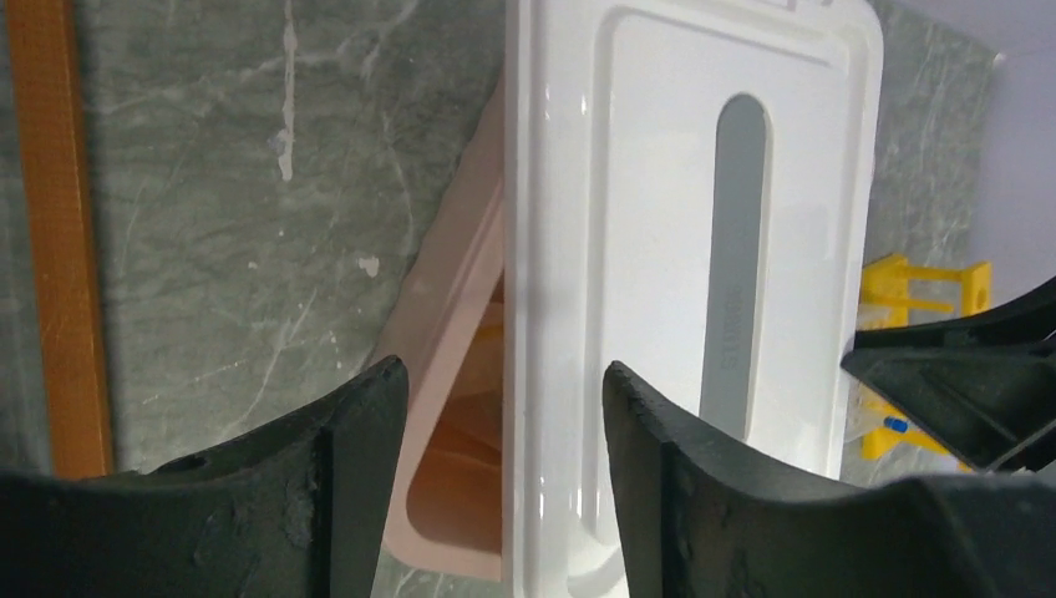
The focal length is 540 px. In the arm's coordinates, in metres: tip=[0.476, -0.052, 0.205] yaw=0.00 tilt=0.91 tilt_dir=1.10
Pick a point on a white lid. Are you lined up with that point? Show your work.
White lid: at (643, 181)
Spot straight below the gripper: (434, 334)
Error right in the image ≈ 0.076 m
Error up in the image ≈ 0.058 m
Image right, in the arm's axes = (cos(yaw), sin(yaw)) = (cos(0.00), sin(0.00)) = (1.000, 0.000)
Image up, in the arm's axes = (-sin(yaw), cos(yaw)) = (0.000, 1.000)
Move = error right × image right + error up × image up = 0.076 × (1.000, 0.000) + 0.058 × (0.000, 1.000) = (0.076, 0.058) m
Goal = tip + move = (0.476, -0.052) + (0.076, 0.058) = (0.552, 0.006) m
Distance to move = √(0.076² + 0.058²) = 0.096 m
Lined up (within 0.02 m)? 0.096 ≥ 0.02, so no
